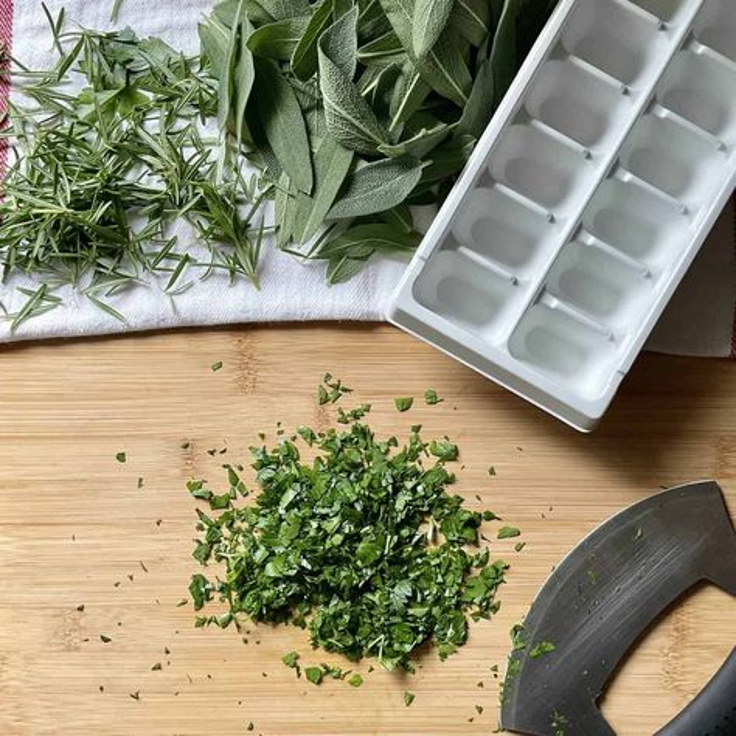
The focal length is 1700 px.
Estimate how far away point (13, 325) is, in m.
0.845
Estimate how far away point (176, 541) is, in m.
0.846
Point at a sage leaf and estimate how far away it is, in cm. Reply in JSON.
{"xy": [347, 101], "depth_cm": 79.2}
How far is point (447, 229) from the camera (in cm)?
78.8
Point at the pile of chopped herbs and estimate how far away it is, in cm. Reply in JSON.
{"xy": [347, 545], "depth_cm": 82.1}
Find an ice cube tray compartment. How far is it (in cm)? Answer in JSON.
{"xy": [505, 230], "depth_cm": 81.6}
